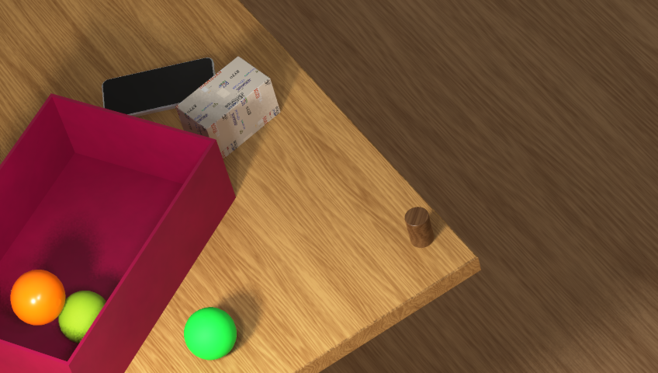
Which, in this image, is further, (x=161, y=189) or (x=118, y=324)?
(x=161, y=189)

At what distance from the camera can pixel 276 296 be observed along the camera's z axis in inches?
127.39

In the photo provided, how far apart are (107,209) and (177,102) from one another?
19.6 cm

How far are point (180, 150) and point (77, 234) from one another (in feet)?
0.603

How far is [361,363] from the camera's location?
3.994 m

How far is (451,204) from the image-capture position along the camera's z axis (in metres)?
4.165

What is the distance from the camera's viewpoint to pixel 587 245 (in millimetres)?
4057

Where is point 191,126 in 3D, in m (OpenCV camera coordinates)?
(-0.186, -0.081, 3.387)

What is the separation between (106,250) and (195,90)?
28.5 cm

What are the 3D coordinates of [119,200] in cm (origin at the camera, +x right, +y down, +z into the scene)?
(-28.2, 1.8, 338.8)

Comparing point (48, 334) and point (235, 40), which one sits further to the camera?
point (235, 40)

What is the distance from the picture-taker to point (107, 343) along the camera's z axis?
10.322ft

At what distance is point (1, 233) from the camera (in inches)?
131.66

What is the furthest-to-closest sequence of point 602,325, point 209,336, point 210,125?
point 602,325 → point 210,125 → point 209,336

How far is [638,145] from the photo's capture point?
4.170 metres

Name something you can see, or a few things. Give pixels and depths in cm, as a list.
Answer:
- ball (209, 333): 314.2 cm
- box (230, 106): 336.6 cm

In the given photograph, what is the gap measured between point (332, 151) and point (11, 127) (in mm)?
472

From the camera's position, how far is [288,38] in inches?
176.38
